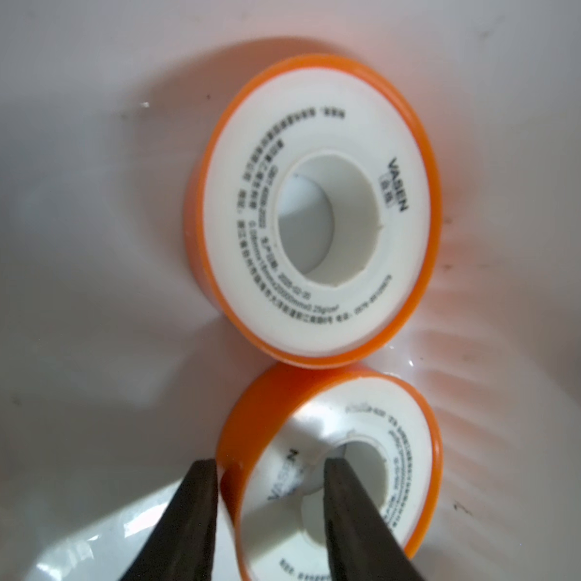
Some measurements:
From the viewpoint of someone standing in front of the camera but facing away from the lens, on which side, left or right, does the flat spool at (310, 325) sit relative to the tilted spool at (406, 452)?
left
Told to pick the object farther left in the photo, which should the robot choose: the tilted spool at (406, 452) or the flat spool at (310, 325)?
the flat spool
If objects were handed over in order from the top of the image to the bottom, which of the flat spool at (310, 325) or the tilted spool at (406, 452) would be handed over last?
the tilted spool
